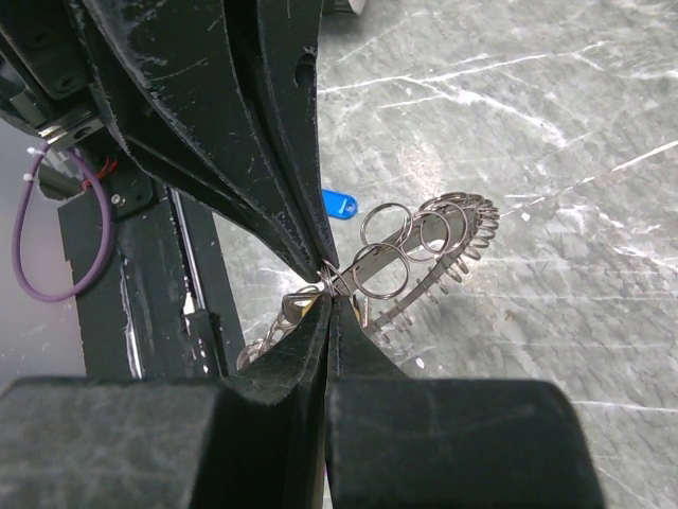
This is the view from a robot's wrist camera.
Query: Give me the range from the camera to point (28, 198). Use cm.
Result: 45.5
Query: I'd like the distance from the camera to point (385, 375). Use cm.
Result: 7.8
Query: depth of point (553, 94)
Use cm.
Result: 35.2
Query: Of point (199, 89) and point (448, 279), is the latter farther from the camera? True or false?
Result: True.
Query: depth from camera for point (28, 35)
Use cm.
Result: 7.4
